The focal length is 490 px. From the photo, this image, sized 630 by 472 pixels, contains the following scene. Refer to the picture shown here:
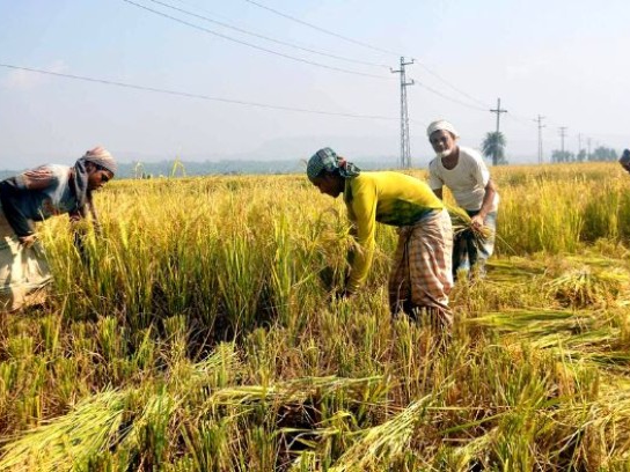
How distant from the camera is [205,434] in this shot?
1.67 meters

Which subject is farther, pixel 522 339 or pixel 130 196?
pixel 130 196

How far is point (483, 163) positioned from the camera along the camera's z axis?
167 inches

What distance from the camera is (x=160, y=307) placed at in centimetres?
299

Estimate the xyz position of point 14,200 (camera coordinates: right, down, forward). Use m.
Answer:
(-2.03, -0.24, 3.33)

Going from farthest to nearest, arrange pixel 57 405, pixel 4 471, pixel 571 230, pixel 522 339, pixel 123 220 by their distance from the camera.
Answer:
pixel 571 230
pixel 123 220
pixel 522 339
pixel 57 405
pixel 4 471

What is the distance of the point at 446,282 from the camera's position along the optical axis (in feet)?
10.2

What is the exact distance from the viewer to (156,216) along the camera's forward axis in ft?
10.5

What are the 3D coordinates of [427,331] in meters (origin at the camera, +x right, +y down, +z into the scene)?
(0.58, 0.49, 2.48)

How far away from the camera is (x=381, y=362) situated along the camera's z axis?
227 centimetres

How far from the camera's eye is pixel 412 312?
10.4 ft

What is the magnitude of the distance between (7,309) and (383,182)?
264 centimetres

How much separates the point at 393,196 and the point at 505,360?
1.22 m

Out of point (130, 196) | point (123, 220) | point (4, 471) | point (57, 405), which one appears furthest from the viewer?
point (130, 196)

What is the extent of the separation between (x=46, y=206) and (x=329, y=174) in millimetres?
2039

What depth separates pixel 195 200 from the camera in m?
3.55

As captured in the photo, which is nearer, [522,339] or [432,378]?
[432,378]

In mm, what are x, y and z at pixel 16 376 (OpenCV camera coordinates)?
(-1320, 624, 2178)

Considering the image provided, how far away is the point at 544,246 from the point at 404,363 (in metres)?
3.85

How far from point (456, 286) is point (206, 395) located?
2.22 meters

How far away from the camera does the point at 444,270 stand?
10.1ft

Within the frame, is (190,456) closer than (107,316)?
Yes

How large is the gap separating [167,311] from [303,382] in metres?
1.27
